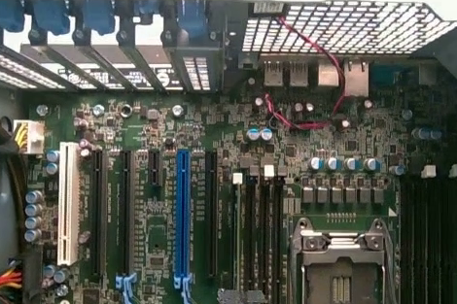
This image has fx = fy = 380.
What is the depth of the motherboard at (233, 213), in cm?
27.7
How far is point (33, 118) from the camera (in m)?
0.283
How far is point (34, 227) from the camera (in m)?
0.273
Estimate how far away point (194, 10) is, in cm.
16.0
